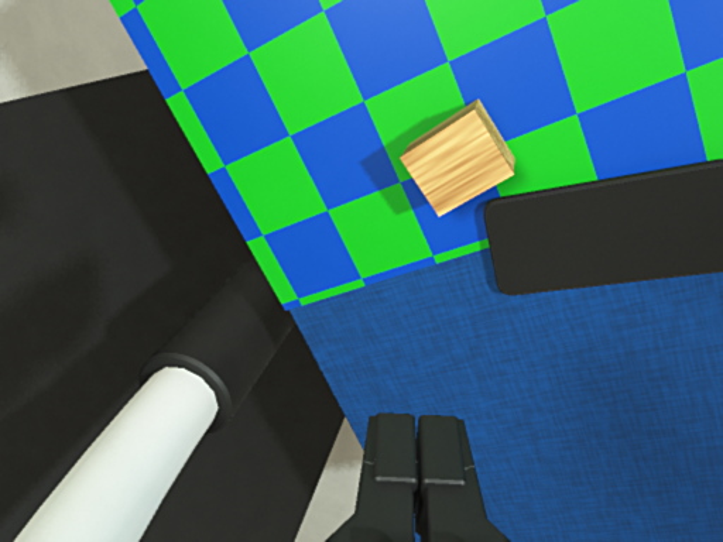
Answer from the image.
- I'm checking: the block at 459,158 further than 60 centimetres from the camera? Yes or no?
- No.
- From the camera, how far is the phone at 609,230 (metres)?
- 0.332 metres.
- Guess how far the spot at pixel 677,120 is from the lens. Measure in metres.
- 0.304 metres.
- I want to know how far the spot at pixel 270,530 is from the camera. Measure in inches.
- 34.0 inches.
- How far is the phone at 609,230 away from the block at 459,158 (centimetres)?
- 10.5 centimetres.
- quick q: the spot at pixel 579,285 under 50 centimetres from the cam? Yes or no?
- Yes.
